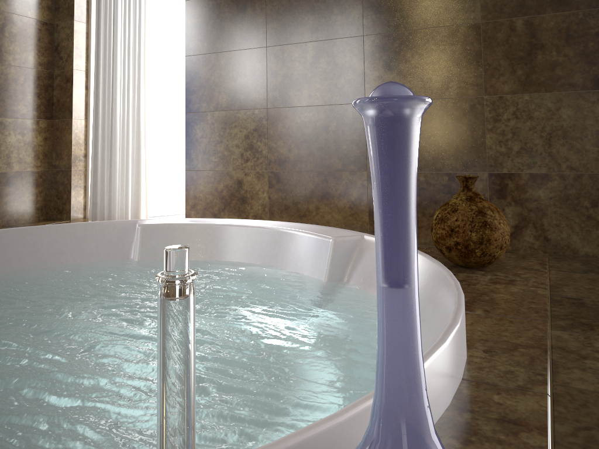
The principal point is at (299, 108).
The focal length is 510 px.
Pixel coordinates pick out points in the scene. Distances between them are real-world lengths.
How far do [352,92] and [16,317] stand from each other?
1.84 m

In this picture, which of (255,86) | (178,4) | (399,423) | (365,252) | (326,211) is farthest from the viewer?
(178,4)

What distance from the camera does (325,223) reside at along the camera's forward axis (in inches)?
106

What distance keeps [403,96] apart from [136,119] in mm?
3140

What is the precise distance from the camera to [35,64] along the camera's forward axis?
357 cm

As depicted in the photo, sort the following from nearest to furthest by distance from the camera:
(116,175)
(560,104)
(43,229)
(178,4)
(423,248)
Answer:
(423,248) < (43,229) < (560,104) < (116,175) < (178,4)

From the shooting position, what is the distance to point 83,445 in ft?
2.29

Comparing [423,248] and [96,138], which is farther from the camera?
[96,138]

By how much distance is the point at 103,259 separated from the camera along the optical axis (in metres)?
1.92

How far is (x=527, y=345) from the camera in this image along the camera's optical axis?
922mm

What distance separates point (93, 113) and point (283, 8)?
153 cm

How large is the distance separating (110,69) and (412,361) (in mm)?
3378

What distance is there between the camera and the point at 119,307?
133cm

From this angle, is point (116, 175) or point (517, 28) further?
point (116, 175)

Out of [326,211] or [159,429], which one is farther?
[326,211]

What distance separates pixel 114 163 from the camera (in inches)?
131

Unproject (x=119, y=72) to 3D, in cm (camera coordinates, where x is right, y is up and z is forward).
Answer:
(-121, 24, 338)

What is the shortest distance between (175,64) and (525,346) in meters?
3.54

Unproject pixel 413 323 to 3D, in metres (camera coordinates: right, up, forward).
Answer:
(0.07, -0.14, 0.32)

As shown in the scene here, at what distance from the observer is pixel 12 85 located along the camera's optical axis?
134 inches

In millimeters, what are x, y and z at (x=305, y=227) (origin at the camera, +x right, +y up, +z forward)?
(20, -421, 1791)

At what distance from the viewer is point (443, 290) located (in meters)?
1.06

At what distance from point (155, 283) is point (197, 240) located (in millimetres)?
356
